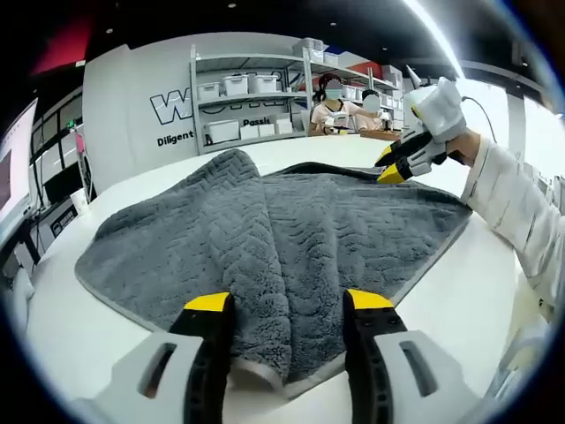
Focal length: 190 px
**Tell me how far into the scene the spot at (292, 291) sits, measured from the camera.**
12.2 cm

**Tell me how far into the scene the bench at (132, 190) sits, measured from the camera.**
48.0 cm

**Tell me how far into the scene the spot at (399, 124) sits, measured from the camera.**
375.8 cm

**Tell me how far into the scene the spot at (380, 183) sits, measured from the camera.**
27.9 cm

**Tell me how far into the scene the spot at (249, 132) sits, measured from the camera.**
221.0 cm

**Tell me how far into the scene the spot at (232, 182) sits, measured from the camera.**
30.5 cm

